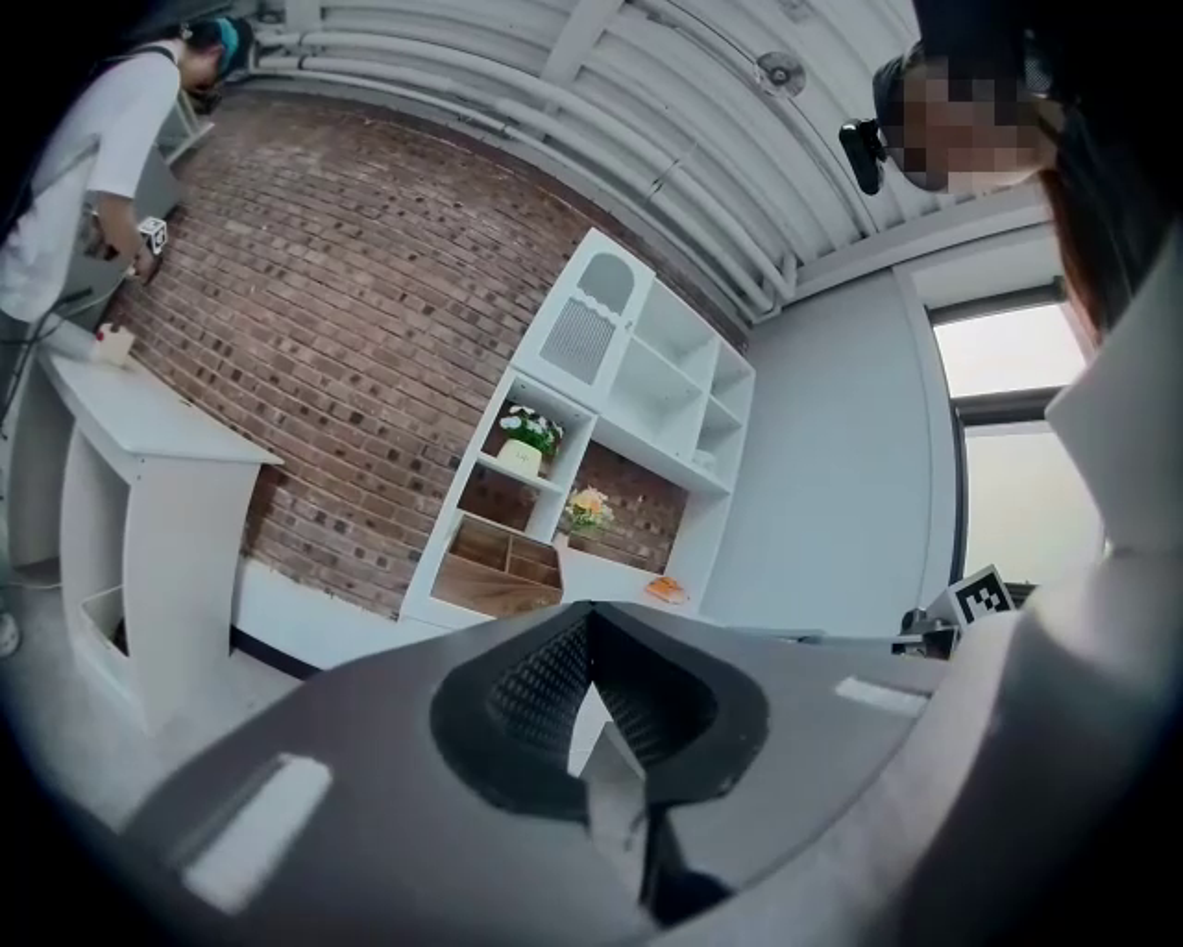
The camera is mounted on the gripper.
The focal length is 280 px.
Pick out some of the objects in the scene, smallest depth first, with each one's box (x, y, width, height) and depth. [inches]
wooden box: [433, 516, 129, 102], 15.3 in
white flower pot: [497, 440, 46, 37], 30.0 in
yellow flower bouquet: [564, 486, 50, 49], 33.3 in
white shelving cabinet: [403, 231, 351, 396], 33.7 in
white desk: [556, 546, 145, 72], 40.3 in
orange object: [645, 577, 44, 28], 41.9 in

